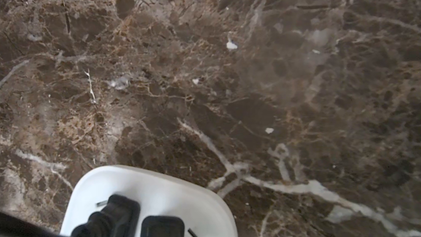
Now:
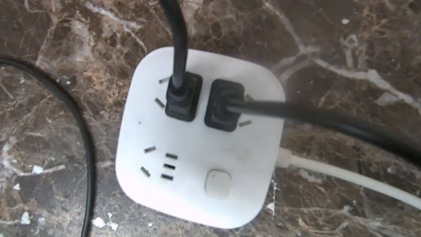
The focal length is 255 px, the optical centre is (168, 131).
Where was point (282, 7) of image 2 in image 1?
[199, 126]
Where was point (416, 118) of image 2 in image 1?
[383, 234]
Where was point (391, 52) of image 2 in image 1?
[329, 157]
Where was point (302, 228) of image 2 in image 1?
out of view
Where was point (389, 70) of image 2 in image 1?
[333, 178]
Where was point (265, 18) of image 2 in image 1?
[184, 139]
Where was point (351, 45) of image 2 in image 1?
[282, 155]
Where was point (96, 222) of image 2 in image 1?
out of view
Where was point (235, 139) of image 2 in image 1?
out of view
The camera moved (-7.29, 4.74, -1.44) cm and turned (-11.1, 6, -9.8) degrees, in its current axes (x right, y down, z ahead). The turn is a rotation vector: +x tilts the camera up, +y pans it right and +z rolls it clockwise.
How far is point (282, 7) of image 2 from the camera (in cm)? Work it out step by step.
Same point in image 1: (199, 126)
Lens distortion: small, but non-square pixels can throw off triangulation
Depth ≈ 17.7 cm
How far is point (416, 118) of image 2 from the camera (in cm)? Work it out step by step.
Same point in image 1: (383, 234)
Lens distortion: small, but non-square pixels can throw off triangulation
Depth ≈ 16.7 cm
